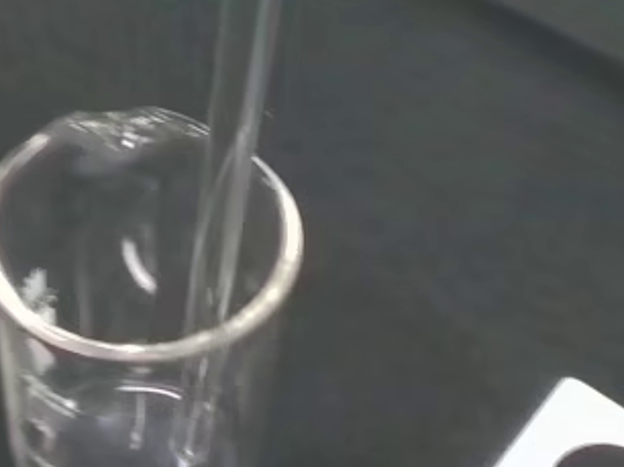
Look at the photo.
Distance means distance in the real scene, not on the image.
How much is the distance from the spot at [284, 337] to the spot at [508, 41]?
16.8 cm
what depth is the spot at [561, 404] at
36.6 cm
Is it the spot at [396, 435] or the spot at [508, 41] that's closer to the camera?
the spot at [396, 435]
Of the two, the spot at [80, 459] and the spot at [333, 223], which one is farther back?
the spot at [333, 223]
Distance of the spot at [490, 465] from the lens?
35.0 cm
